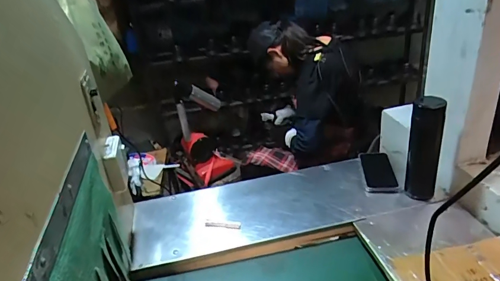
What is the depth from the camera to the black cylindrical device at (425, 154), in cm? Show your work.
Edge pixels: (430, 96), (419, 200)
Actual size across the line of sight ≈ 22.8 cm
Size in the image = √((430 - 419)² + (200 - 96)²) = 105 px
Focal length ≈ 380 px
Depth = focal length × actual size / size in the image = 380 × 22.8 / 105 = 82.5 cm
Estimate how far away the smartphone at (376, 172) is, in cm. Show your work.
Edge pixels: (378, 152), (378, 192)
Actual size across the line of sight ≈ 10.1 cm
Size in the image = 192 - 152 = 40 px
Depth = focal length × actual size / size in the image = 380 × 10.1 / 40 = 96.0 cm
